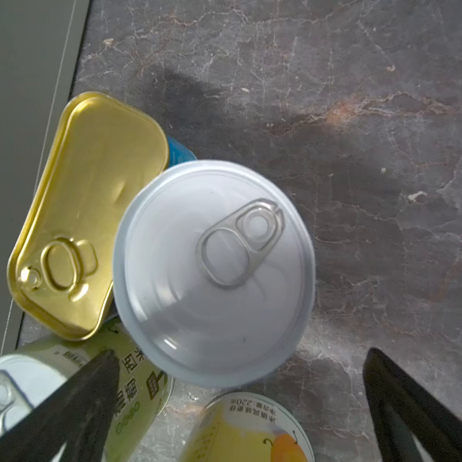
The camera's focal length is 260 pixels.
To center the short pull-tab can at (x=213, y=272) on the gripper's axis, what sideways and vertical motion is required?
Left: 8 mm, up: 32 mm

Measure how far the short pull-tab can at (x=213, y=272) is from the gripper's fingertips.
About 35 mm

